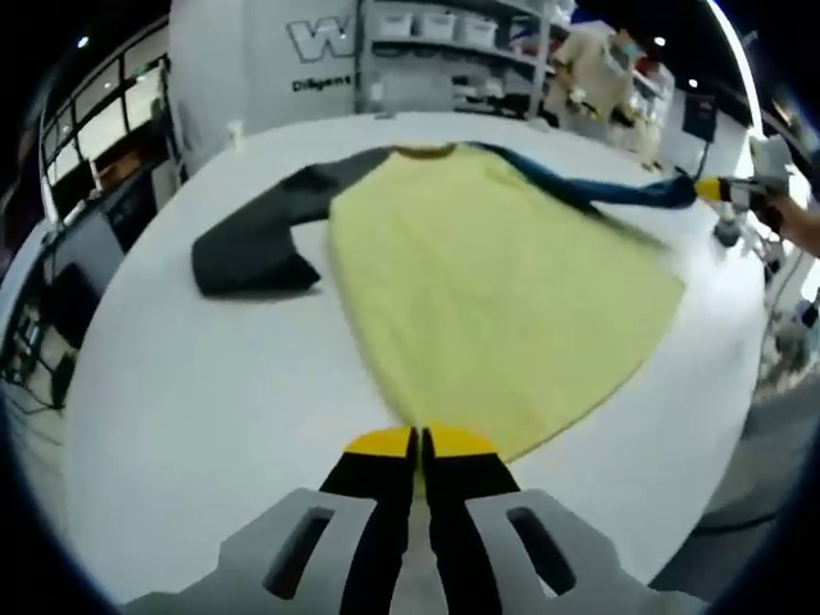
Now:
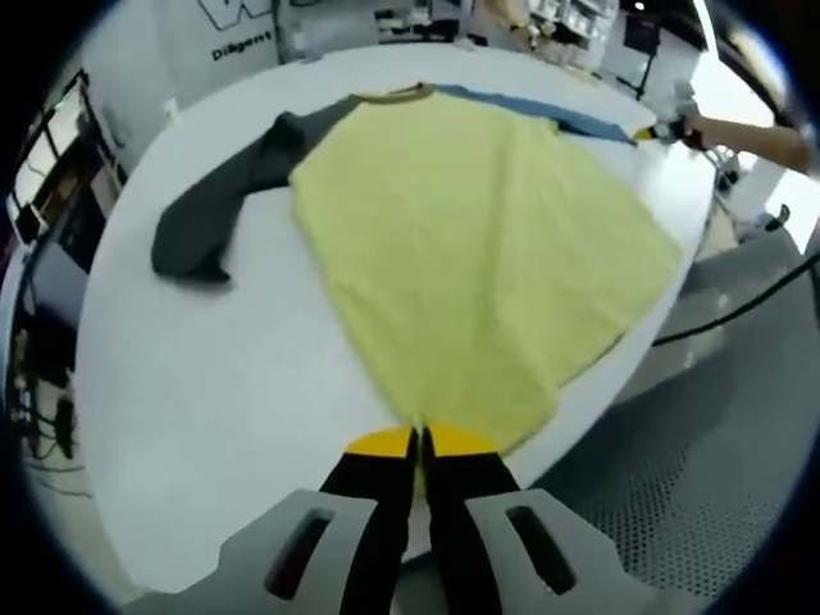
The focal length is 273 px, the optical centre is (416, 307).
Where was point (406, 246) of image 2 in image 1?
[501, 434]
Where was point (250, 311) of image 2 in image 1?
[280, 454]
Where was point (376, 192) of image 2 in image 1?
[473, 337]
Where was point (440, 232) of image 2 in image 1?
[544, 420]
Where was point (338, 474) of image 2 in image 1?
on the gripper
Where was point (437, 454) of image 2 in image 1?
on the gripper
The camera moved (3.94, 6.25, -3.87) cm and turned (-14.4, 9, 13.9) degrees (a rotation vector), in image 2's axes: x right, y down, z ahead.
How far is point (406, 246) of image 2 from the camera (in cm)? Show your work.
Match in image 1: (501, 434)
Lens distortion: too large to triangulate
Depth by eye ≈ 17.9 cm
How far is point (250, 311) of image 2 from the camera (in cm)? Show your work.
Match in image 1: (280, 454)
Lens distortion: too large to triangulate
Depth by eye ≈ 16.1 cm
